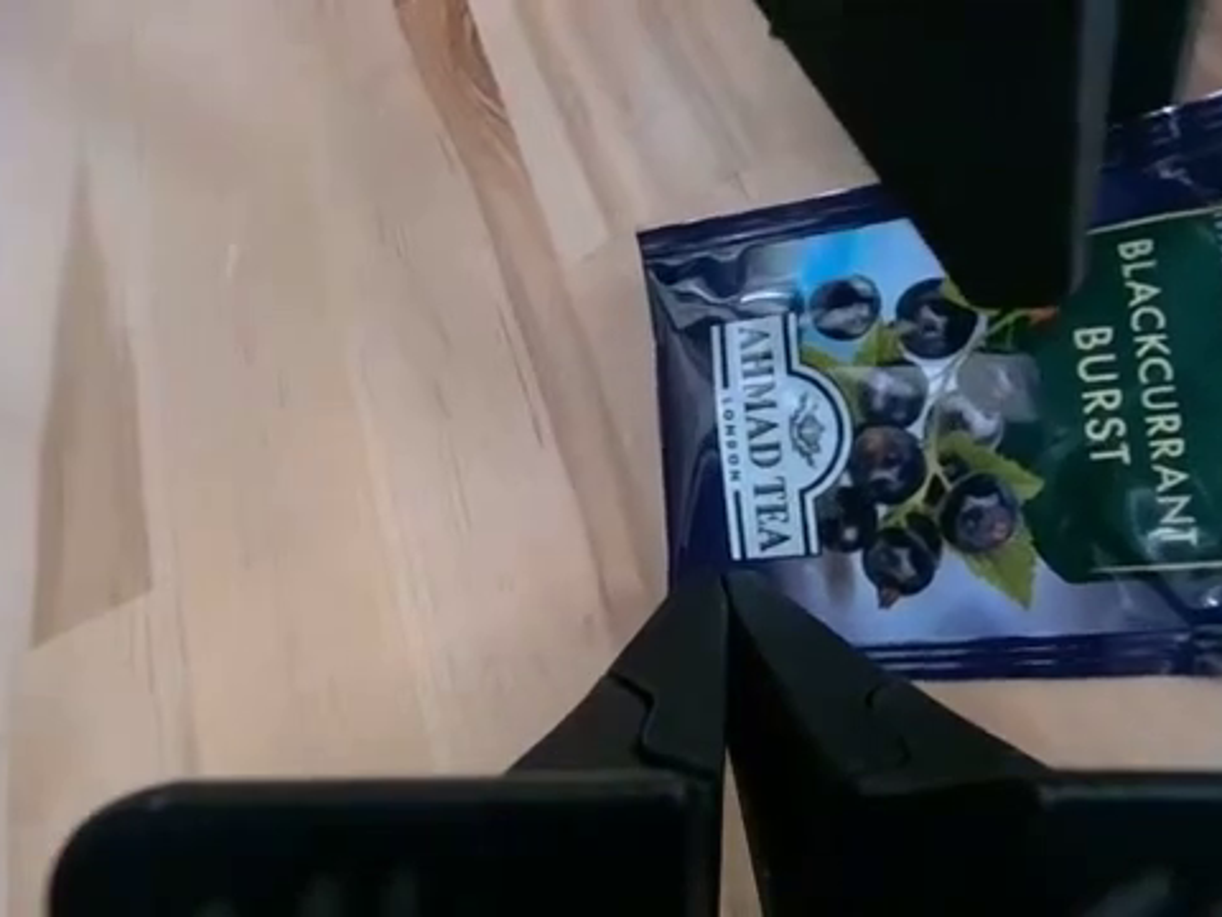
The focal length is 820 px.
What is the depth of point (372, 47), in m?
0.172
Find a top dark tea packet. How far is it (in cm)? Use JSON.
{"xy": [1009, 485], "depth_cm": 10.0}
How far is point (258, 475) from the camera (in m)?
0.150
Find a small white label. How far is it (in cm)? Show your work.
Position in the image: (782, 408)
Endpoints: (773, 316), (795, 557)
Size in the image = sqrt((795 - 773)**2 + (557 - 316)**2) = 242 px
True size ~ 3.4 cm
Depth = focal length * true size / size in the image = 820 * 3.4 / 242 = 11.5 cm
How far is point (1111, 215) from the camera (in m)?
0.101
